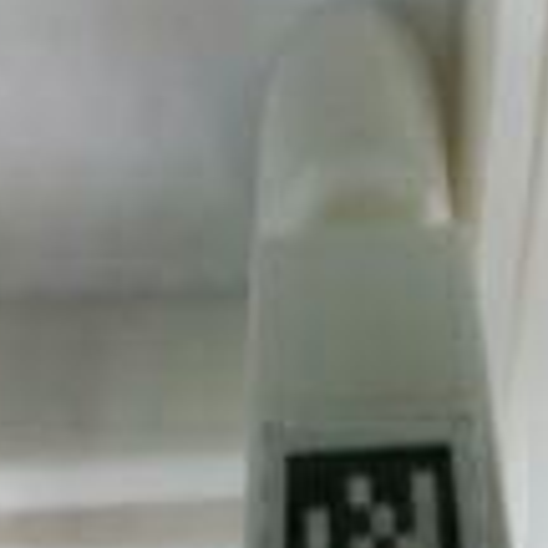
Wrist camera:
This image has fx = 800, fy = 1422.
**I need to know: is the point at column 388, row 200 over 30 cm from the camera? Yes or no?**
no

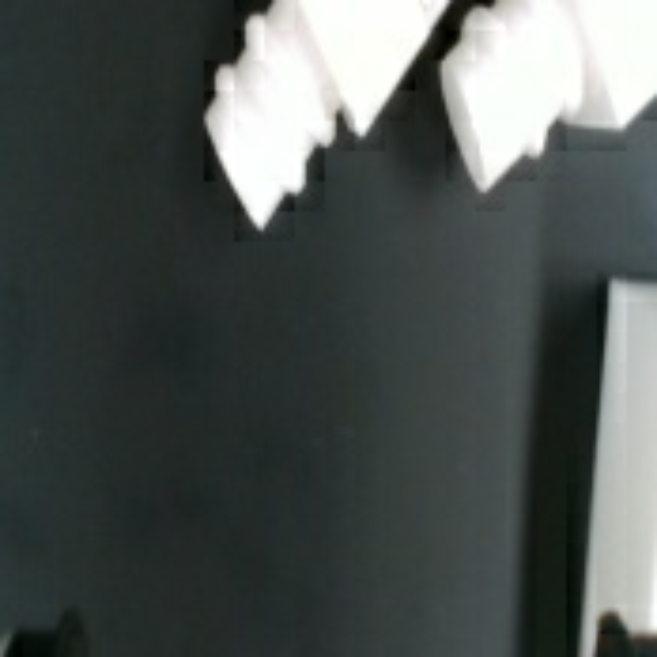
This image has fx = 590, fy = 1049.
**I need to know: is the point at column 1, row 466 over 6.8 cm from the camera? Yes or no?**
yes

